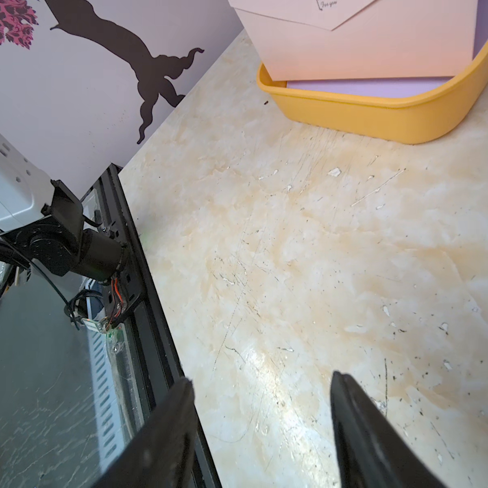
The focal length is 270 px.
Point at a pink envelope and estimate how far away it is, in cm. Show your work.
Location: (317, 39)
Opposite edges: (251, 40), (473, 40)
Size in pixels = 473 - 251 = 222 px
True size ≈ 21.7 cm
Depth = focal length × true size / size in pixels = 270 × 21.7 / 222 = 26.4 cm
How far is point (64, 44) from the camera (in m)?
0.513
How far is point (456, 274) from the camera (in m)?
0.205
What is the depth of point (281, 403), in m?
0.231
